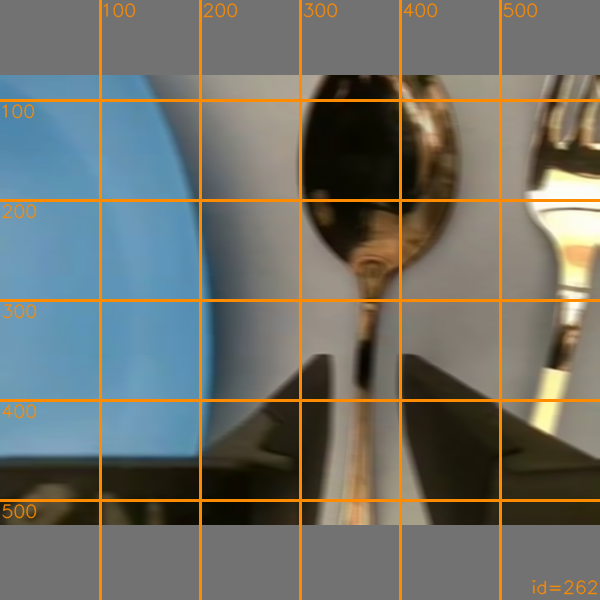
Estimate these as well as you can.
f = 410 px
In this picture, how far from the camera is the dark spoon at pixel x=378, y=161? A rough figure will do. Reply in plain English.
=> The camera is 10 cm from the dark spoon at pixel x=378, y=161.
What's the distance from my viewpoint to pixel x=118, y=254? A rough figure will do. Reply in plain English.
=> Roughly 14 cm.
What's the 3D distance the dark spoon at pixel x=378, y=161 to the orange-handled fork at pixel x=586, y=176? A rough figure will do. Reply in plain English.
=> Straight line: 5 cm.
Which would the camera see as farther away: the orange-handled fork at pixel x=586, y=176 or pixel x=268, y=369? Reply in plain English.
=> Pixel x=268, y=369 is the more distant one.
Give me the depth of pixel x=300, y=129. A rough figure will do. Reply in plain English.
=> Its depth is about 12 cm.
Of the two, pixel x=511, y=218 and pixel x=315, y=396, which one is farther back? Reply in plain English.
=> My answer is pixel x=511, y=218.
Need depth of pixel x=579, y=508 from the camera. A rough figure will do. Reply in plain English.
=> Its depth is about 4 cm.
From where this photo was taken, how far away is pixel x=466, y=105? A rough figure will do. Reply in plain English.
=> 10 cm from the camera.
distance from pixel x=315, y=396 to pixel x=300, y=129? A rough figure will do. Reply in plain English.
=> I get 8 cm.
